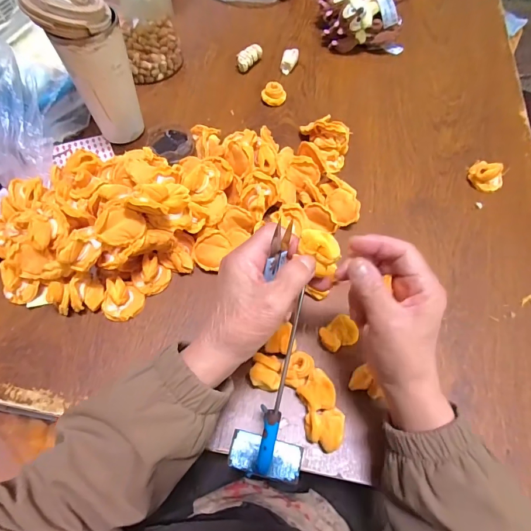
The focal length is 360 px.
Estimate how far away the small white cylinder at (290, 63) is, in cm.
63.7
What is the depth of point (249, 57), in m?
0.630
